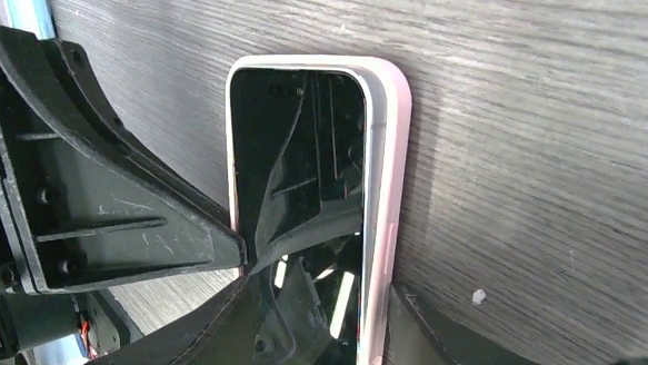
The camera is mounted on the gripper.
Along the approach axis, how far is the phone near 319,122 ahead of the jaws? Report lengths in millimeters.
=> approximately 37 mm
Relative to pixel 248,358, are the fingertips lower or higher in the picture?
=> higher
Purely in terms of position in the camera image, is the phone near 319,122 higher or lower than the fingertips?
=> higher
